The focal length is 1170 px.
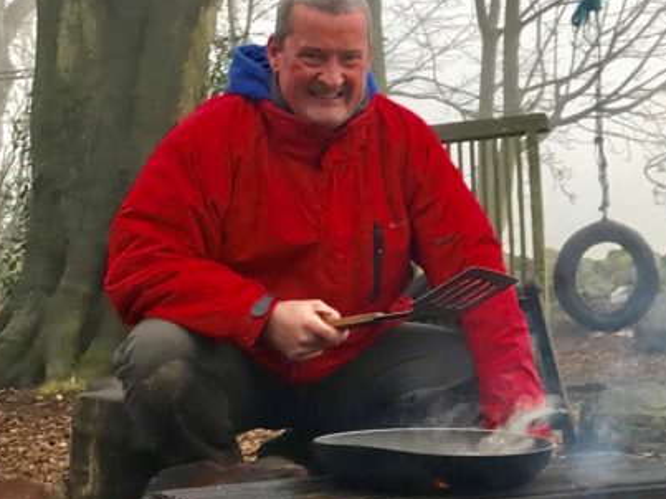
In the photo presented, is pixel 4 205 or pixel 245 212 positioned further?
pixel 4 205

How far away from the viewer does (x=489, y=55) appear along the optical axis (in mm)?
13616

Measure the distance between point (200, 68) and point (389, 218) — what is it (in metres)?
3.00

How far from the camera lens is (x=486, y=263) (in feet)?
9.45

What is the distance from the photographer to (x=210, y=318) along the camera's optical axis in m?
2.58

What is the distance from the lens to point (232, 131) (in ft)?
9.26

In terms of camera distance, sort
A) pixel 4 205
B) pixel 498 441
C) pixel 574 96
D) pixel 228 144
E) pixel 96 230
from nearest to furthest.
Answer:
pixel 498 441
pixel 228 144
pixel 96 230
pixel 4 205
pixel 574 96

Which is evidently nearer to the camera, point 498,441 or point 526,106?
point 498,441

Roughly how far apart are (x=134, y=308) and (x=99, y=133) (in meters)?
3.02

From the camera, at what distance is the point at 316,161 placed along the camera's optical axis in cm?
285

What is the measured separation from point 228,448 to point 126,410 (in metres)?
0.36

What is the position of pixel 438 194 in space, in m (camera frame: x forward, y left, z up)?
(2.91, -0.26, 0.14)

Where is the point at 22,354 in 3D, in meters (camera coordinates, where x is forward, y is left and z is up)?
(5.45, 1.46, -0.49)

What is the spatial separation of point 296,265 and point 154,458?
0.67 metres

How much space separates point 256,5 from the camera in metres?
14.2

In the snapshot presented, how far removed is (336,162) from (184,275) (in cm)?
49

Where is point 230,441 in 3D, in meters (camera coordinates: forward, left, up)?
(2.75, 0.24, -0.45)

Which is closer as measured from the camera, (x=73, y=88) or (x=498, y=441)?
(x=498, y=441)

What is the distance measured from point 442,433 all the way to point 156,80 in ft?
11.6

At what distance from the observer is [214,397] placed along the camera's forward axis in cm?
266

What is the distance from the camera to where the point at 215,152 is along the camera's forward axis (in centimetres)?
277

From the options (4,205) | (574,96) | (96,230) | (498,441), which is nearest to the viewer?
(498,441)

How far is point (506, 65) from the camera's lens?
515 inches
